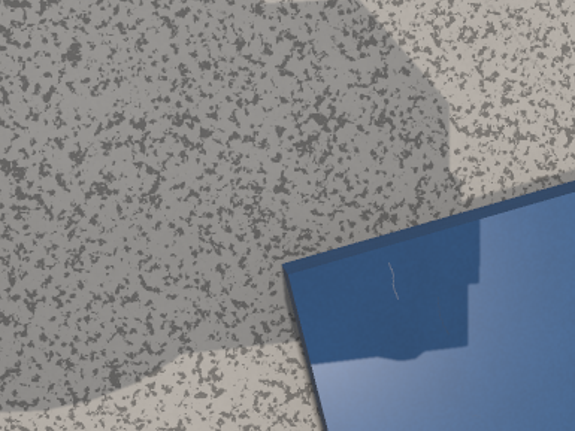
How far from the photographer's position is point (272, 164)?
0.164 m

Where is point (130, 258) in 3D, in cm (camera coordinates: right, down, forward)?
(-2.8, 0.8, 16.3)

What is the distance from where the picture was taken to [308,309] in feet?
0.526

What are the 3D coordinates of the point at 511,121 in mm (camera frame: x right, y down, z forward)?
(44, -18, 169)

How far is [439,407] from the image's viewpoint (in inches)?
6.58

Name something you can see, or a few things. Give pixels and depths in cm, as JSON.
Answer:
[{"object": "tile", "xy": [511, 379], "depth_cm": 16.8}]

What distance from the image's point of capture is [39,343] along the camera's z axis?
0.163 m

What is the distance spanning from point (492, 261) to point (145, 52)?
7.4 cm

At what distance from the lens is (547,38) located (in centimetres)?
16.8

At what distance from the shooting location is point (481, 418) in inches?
6.64

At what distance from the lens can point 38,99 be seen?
0.156m

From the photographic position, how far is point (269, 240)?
0.546ft
